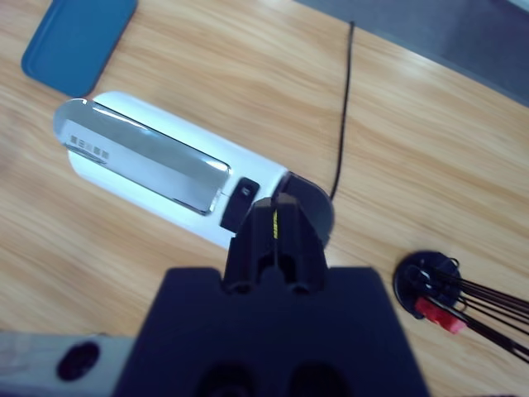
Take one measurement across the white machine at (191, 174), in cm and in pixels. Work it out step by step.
True span ≈ 9.1 cm
Edges: (170, 221), (211, 133)
Apparent span = √((211 − 170)² + (221 − 133)²) = 97 px
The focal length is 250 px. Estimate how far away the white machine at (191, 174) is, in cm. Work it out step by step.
Depth = focal length × true span ÷ apparent span = 250 × 9.1 ÷ 97 = 23.5 cm
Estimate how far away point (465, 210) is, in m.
0.413
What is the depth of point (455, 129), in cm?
41.8
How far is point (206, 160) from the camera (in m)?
0.217
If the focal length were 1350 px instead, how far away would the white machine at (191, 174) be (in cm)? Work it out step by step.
Depth = focal length × true span ÷ apparent span = 1350 × 9.1 ÷ 97 = 126.6 cm
